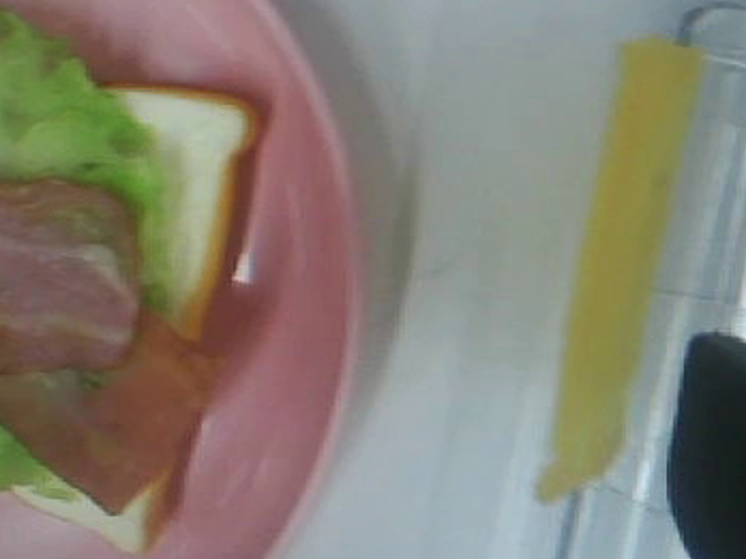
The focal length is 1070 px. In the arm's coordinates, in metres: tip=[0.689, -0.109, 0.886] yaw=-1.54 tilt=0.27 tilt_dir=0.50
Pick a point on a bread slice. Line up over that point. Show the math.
Bread slice: at (202, 131)
Where the gripper would land: (327, 214)
Gap right in the picture ≈ -0.029 m
Gap up in the picture ≈ 0.018 m
Picture right, in the arm's axes = (cos(yaw), sin(yaw)) = (cos(-1.54), sin(-1.54)) = (0.031, -1.000)
Picture up, in the arm's axes = (-sin(yaw), cos(yaw)) = (1.000, 0.031)
Move = gap right * picture right + gap up * picture up = -0.029 * (0.031, -1.000) + 0.018 * (1.000, 0.031) = (0.017, 0.030) m
Target = tip + move = (0.689, -0.109) + (0.017, 0.030) = (0.706, -0.079) m
Length of the move = sqrt(0.017^2 + 0.030^2) = 0.034 m
Lined up before the move (within 0.02 m)? 0.034 >= 0.02, so no
